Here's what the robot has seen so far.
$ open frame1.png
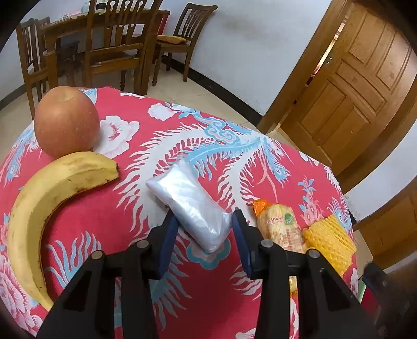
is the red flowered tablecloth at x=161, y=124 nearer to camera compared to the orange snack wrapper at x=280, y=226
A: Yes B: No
B: No
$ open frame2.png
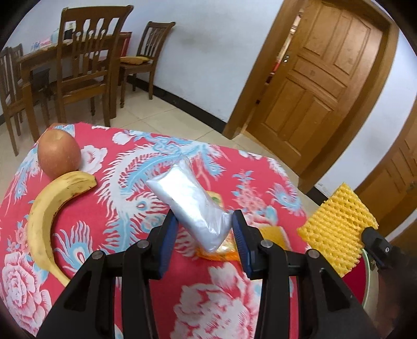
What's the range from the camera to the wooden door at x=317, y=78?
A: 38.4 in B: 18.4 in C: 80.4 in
A: 38.4 in
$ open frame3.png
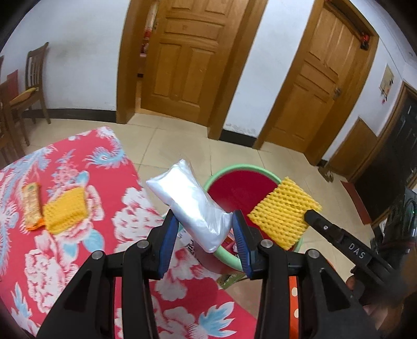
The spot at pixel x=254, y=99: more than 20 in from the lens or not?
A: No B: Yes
B: Yes
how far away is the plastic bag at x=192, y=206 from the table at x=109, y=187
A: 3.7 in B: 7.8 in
B: 7.8 in
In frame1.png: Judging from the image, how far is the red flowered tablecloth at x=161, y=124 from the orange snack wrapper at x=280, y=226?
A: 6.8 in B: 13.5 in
A: 6.8 in
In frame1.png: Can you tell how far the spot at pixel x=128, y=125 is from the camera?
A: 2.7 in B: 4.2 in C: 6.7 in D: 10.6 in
C: 6.7 in
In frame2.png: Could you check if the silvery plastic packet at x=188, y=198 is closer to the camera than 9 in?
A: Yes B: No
A: Yes
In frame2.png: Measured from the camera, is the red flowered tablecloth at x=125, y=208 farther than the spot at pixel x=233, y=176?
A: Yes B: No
B: No
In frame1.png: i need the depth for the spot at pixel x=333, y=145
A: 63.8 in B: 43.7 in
B: 43.7 in
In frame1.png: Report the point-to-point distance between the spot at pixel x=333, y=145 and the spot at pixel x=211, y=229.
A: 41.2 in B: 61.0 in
B: 61.0 in
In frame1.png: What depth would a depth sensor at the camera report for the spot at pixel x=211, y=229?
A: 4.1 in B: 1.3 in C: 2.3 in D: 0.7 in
A: 4.1 in
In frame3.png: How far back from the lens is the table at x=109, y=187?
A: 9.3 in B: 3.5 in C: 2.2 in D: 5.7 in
A: 9.3 in
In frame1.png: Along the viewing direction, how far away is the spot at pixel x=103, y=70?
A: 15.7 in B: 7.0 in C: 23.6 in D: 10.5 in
C: 23.6 in
